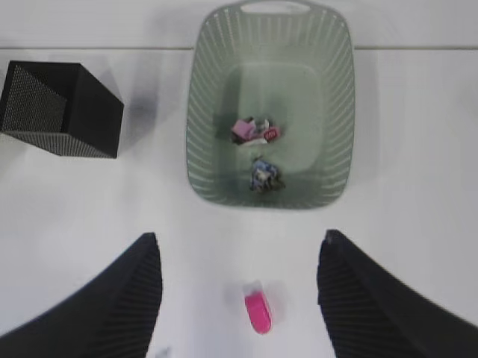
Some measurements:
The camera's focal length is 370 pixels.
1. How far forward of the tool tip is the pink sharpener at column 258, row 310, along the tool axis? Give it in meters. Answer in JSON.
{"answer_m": 0.166}
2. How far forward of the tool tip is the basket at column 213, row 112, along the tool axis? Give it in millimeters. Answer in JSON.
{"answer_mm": 318}
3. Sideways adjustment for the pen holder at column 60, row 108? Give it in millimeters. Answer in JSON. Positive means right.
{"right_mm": -202}
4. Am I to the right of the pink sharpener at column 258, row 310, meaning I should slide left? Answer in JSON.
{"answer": false}
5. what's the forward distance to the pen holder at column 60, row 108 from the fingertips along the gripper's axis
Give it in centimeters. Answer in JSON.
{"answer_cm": 32.9}
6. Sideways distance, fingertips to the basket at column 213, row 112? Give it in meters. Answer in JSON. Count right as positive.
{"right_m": -0.022}
